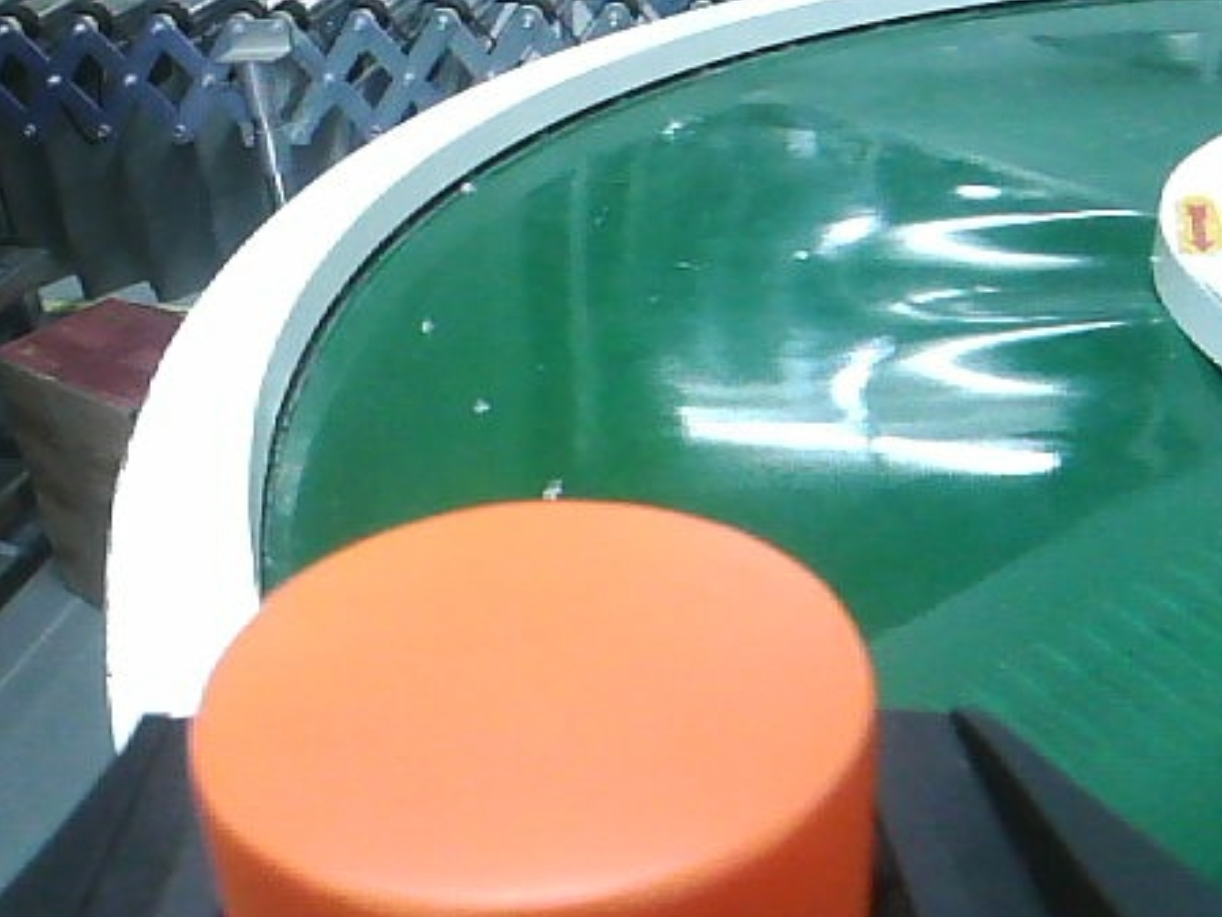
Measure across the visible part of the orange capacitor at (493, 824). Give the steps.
Real size ≈ 4.3 cm
Edges: (203, 824), (874, 824)
Apparent size = 874 − 203 = 671 px
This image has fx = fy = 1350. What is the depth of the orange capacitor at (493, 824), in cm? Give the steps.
Distance = focal length × real size ÷ apparent size = 1350 × 4.3 ÷ 671 = 8.7 cm
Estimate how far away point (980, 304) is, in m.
0.80
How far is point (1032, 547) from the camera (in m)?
0.59
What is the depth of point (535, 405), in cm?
72.5
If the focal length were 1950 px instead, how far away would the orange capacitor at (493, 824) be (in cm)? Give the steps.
Distance = focal length × real size ÷ apparent size = 1950 × 4.3 ÷ 671 = 12.5 cm
